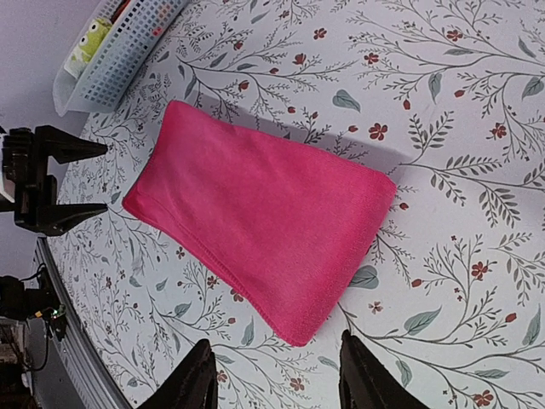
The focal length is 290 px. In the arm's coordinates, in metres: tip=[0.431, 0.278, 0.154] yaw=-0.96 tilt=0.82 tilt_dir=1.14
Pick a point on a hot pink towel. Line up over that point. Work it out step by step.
Hot pink towel: pixel (278, 215)
Spot straight below the gripper: (362, 304)
Error right in the image ~ -0.066 m
Error up in the image ~ 0.079 m
Image right, in the arm's axes = (cos(yaw), sin(yaw)) = (cos(-0.96), sin(-0.96)) = (0.574, -0.819)
Image up, in the arm's axes = (-sin(yaw), cos(yaw)) = (0.819, 0.574)
Move = error right * image right + error up * image up = -0.066 * (0.574, -0.819) + 0.079 * (0.819, 0.574) = (0.027, 0.099) m
Target = tip + move = (0.431, 0.278) + (0.027, 0.099) = (0.458, 0.377) m
Length of the move = sqrt(0.027**2 + 0.099**2) = 0.103 m
Already lined up (within 0.02 m)? 0.103 >= 0.02, so no
